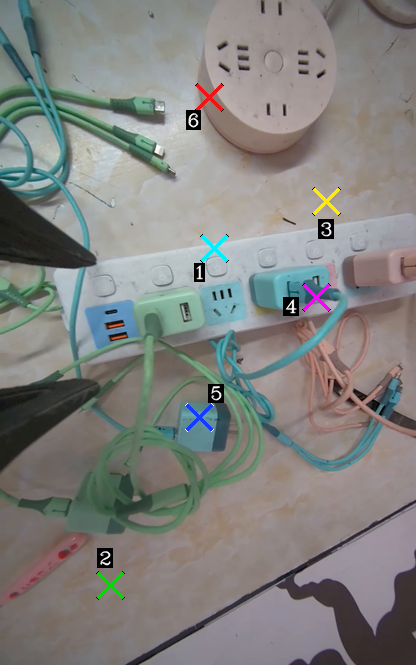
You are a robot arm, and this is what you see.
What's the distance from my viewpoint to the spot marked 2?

257 mm

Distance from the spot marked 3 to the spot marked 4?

154 mm

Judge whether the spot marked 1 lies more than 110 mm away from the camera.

yep

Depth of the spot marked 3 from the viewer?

232 mm

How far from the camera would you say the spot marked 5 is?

217 mm

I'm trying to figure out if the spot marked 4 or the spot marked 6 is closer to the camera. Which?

the spot marked 4

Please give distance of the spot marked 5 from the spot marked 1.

152 mm

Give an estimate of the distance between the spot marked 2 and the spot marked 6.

486 mm

